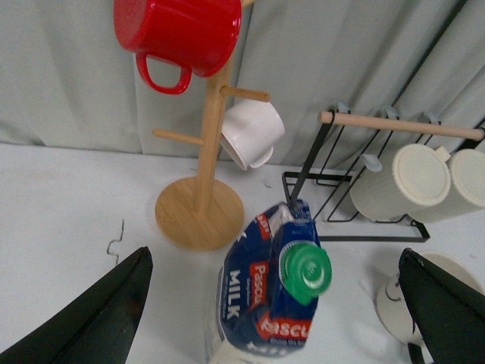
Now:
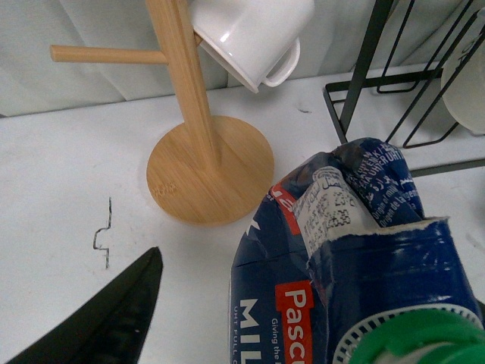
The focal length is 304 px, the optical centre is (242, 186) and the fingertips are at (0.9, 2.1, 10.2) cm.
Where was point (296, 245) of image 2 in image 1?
[264, 243]
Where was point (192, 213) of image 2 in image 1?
[184, 239]
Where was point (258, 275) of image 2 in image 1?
[241, 260]
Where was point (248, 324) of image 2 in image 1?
[233, 283]
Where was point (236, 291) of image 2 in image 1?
[227, 268]
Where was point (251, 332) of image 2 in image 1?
[235, 286]
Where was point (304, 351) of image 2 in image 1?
[262, 291]
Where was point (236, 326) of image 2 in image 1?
[226, 285]
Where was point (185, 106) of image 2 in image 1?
[202, 170]
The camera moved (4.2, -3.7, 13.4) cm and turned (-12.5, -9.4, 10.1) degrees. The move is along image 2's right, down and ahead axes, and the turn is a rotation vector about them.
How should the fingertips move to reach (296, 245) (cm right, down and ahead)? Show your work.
Match in image 1: (264, 243)
Lens distortion: small
Without the rotation = (264, 243) rotated by (12.5, 9.4, -10.1) degrees = (318, 168)
Parallax in y = 168 − 245 = -77 px
Pixels from centre = 168 − 186 = -18 px
Depth = (focal length × move down − pixels from centre × move ahead) / parallax = (304 × (-3.7) − (-18) × 13.4) / (-77) = (-1124.8 − (-241.2)) / (-77) = -883.6 / (-77) = 11.5 cm
Right of the camera = (x − centre x) × depth / focal length = (296 − 242) × 11.5 / 304 = 2.0 cm
Down from the camera = (y − centre y) × depth / focal length = (245 − 186) × 11.5 / 304 = 2.2 cm
From the fingertips = (right, down, depth) − fingertips = (2.0, 2.2, 11.5) − (0.9, 2.1, 10.2) = (1.1, 0.1, 1.3) cm
Is that point where the fingertips would close? maybe
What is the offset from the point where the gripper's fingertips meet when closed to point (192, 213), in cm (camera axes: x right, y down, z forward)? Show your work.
Match in image 1: (184, 239)
Lens distortion: small
Without the rotation = (184, 239) rotated by (12.5, 9.4, -10.1) degrees = (239, 177)
Parallax in x = 239 − 192 = 47 px
Pixels from centre = 239 − 242 = -3 px
Depth = (focal length × move right − pixels from centre × move ahead) / parallax = (304 × 4.2 − (-3) × 13.4) / 47 = (1276.8 − (-40.2)) / 47 = 1317 / 47 = 28.0 cm
Right of the camera = (x − centre x) × depth / focal length = (192 − 242) × 28.0 / 304 = -4.6 cm
Down from the camera = (y − centre y) × depth / focal length = (213 − 186) × 28.0 / 304 = 2.5 cm
From the fingertips = (right, down, depth) − fingertips = (-4.6, 2.5, 28.0) − (0.9, 2.1, 10.2) = (-5.5, 0.4, 17.8) cm
Is that point where the fingertips would close? no
